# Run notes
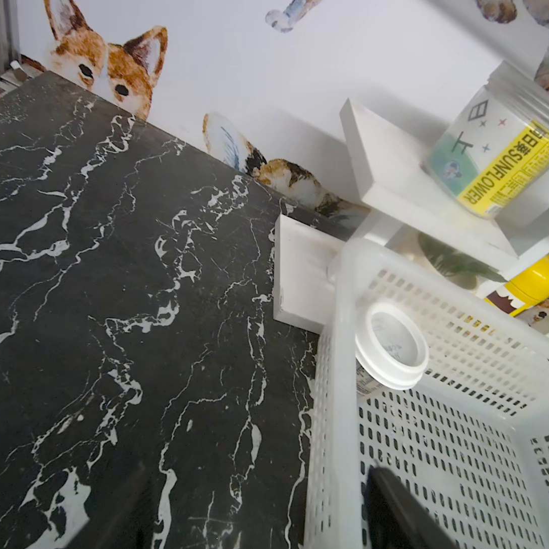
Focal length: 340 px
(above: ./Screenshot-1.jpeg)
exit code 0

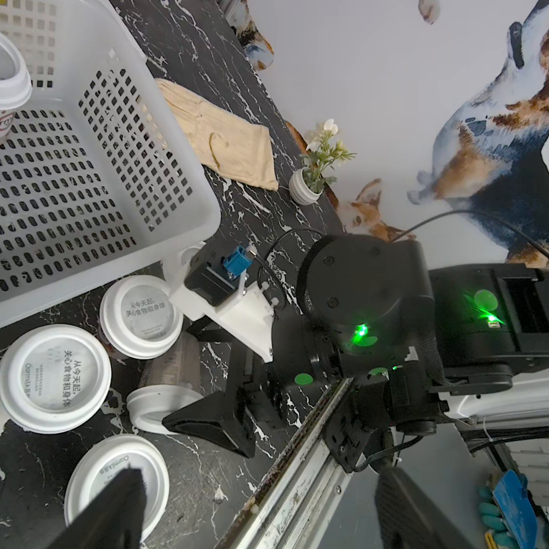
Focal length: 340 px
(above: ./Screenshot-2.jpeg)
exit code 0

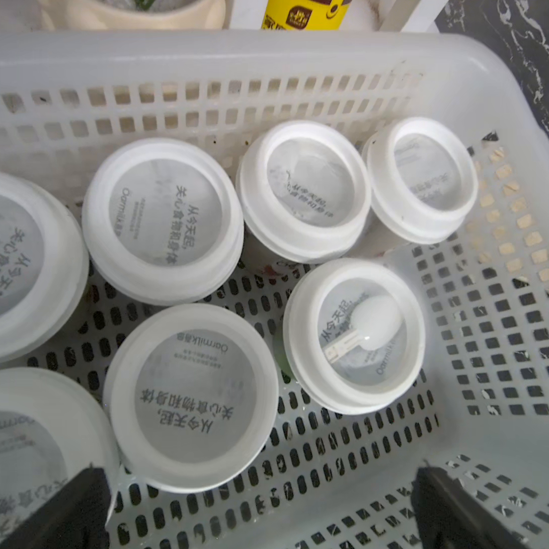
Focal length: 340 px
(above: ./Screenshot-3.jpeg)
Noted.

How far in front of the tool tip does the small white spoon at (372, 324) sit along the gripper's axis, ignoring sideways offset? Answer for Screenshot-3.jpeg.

8.0 centimetres

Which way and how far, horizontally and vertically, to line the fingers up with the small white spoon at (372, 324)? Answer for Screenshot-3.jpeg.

5.4 centimetres to the right and 0.0 centimetres up

